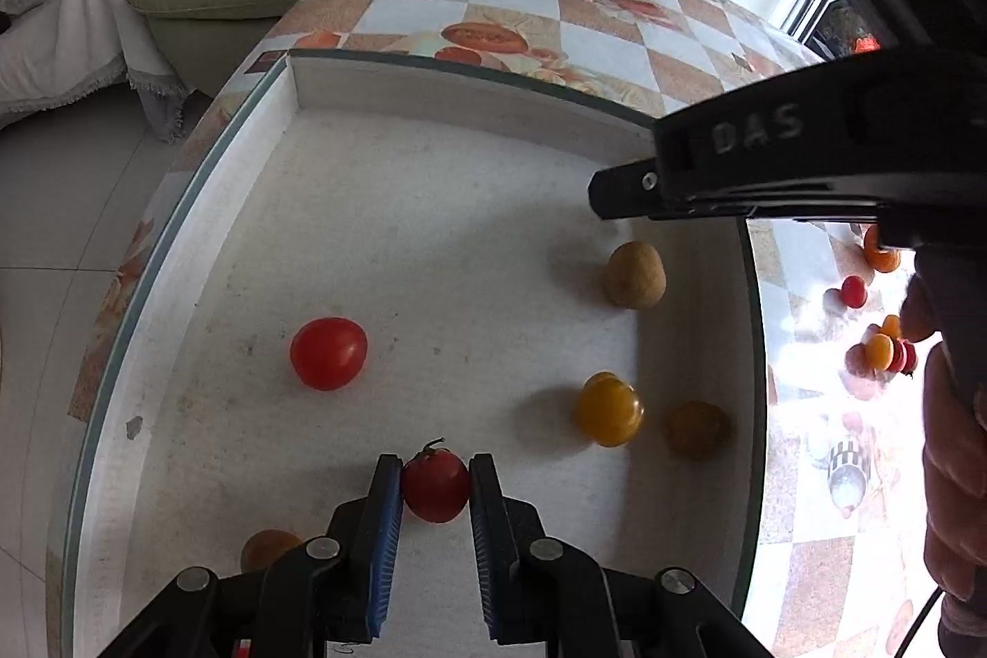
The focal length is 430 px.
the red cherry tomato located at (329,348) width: 2cm
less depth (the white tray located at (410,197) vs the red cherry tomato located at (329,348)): The red cherry tomato
